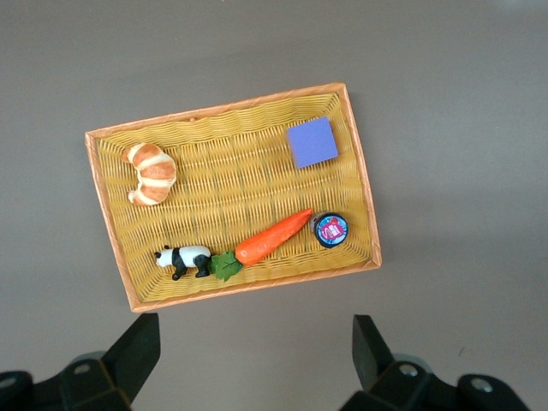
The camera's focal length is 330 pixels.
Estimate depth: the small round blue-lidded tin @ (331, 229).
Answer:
about 472 mm
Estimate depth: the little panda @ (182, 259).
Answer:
about 528 mm
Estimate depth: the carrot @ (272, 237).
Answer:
about 529 mm
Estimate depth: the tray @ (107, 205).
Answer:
about 499 mm
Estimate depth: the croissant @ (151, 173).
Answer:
about 500 mm
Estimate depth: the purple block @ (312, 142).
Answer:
about 484 mm
